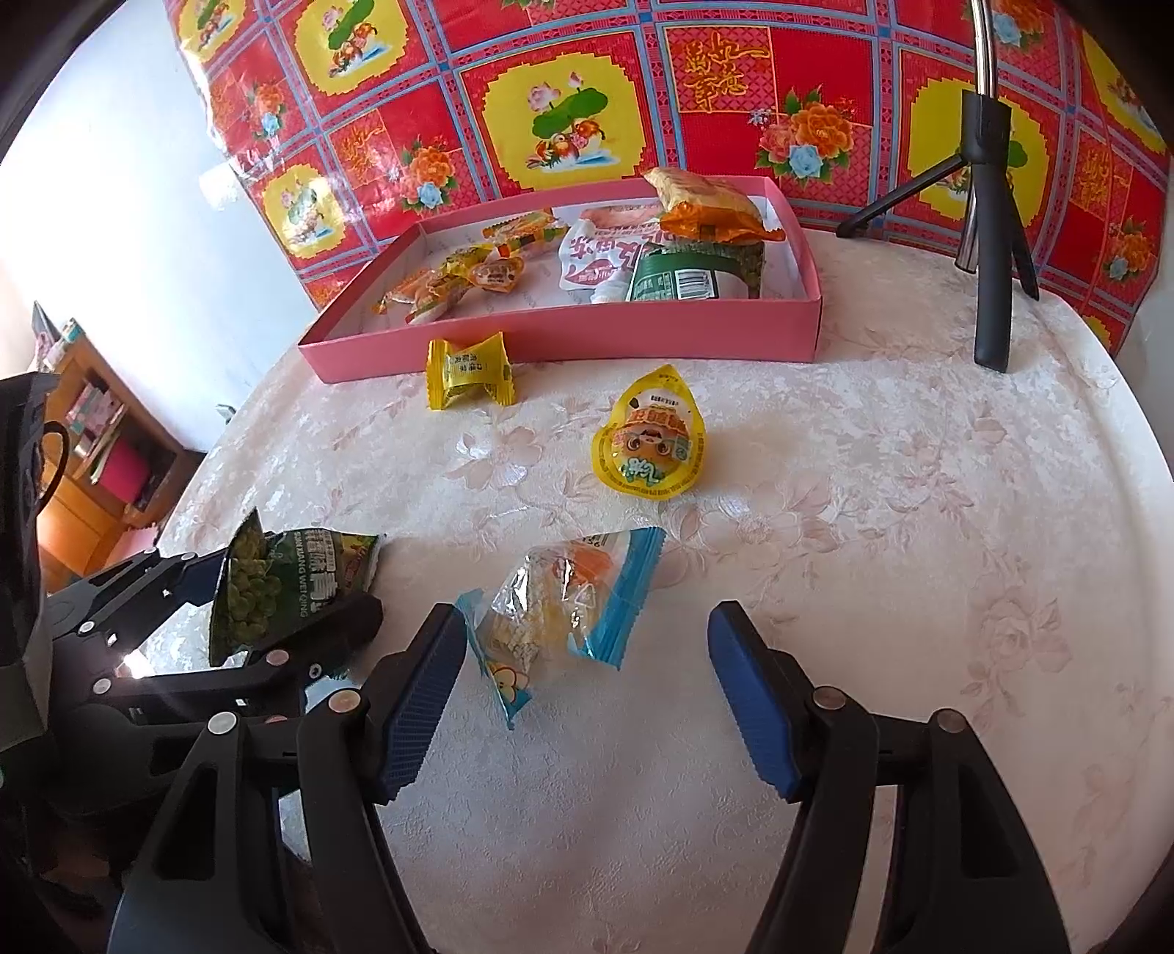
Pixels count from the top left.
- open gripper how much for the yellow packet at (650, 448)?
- That'd be about 1.6 inches.
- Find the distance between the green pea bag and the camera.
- The green pea bag sits about 4.8 inches away.
